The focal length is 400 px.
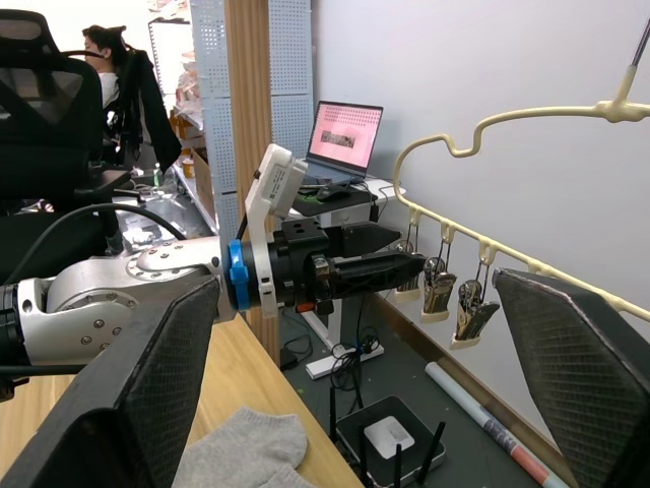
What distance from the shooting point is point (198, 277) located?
0.808ft

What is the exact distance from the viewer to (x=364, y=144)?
136.1 cm

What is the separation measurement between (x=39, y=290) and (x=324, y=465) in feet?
0.992

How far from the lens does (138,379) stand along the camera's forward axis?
63 mm

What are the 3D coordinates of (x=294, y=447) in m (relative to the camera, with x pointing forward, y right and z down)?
(0.396, -0.031, 0.207)

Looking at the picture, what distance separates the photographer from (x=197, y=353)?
0.295 feet

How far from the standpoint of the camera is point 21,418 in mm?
421

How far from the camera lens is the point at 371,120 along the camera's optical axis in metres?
1.349

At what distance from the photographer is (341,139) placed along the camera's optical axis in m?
1.430

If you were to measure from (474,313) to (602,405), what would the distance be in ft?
0.633

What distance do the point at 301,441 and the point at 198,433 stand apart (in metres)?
0.110

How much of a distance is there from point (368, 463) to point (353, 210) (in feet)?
2.307

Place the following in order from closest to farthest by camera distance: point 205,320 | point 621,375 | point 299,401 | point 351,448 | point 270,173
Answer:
point 621,375, point 205,320, point 270,173, point 299,401, point 351,448

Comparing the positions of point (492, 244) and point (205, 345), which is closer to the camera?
point (205, 345)

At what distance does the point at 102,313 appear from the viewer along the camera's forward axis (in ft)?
0.724

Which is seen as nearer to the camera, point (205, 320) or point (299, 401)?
point (205, 320)

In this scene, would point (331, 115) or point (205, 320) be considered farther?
point (331, 115)

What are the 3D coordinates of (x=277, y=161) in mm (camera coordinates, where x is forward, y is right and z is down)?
(245, -29, -50)

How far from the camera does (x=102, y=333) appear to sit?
22.3cm

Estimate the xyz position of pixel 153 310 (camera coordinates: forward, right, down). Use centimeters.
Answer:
(7.8, -3.4, 1.4)

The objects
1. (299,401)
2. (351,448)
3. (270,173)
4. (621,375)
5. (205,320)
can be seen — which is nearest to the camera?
(621,375)

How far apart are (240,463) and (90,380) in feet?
1.219

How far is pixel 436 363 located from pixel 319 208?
28.16 inches
